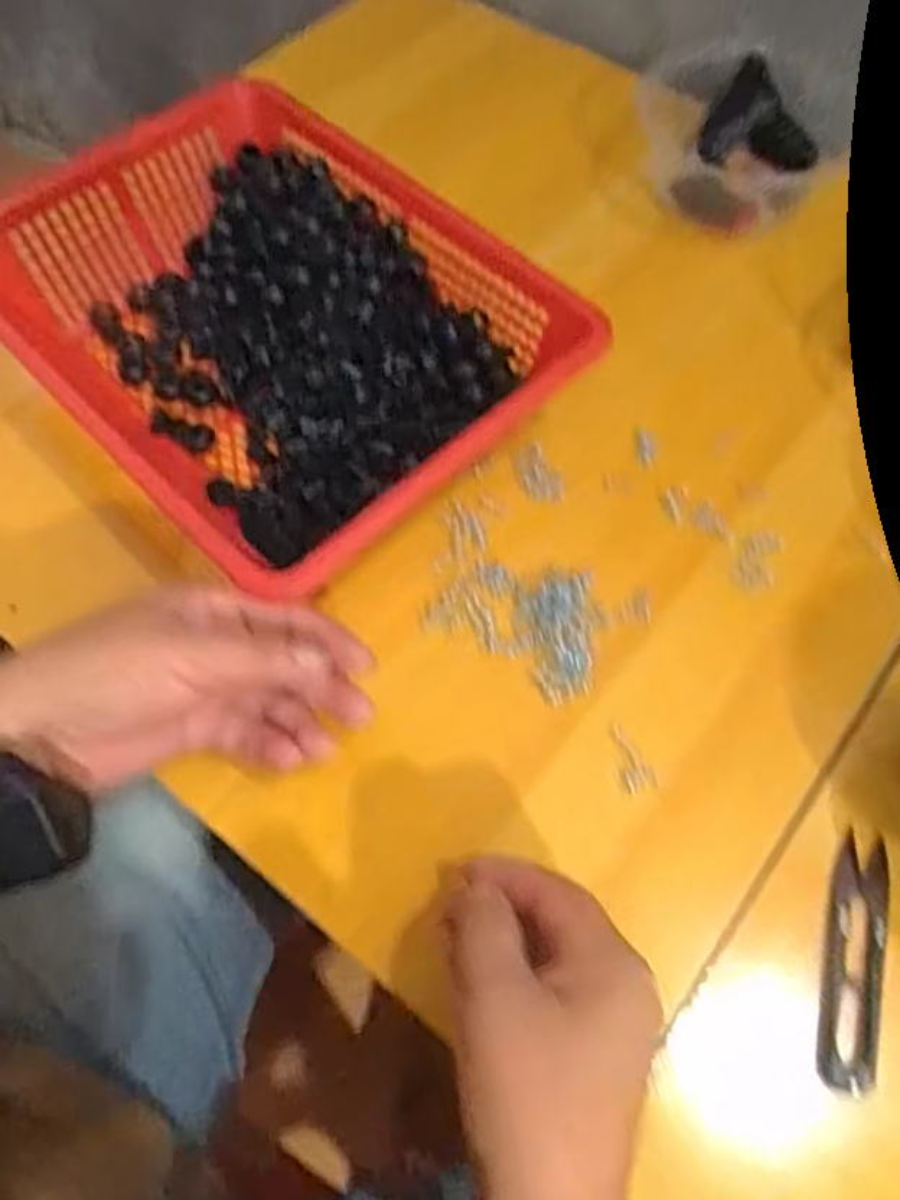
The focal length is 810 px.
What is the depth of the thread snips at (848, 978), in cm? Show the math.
Opposite edges: (853, 829), (832, 1091)
Real size ≈ 10.8 cm
Apparent size = sqrt((853 - 832)^2 + (1091 - 829)^2) = 263 px
Depth = focal length * real size / apparent size = 810 * 10.8 / 263 = 33.3 cm
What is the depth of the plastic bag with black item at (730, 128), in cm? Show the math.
Opposite edges: (669, 62), (760, 222)
Real size ≈ 12.1 cm
Apparent size = sqrt((760 - 669)^2 + (222 - 62)^2) = 184 px
Depth = focal length * real size / apparent size = 810 * 12.1 / 184 = 53.3 cm
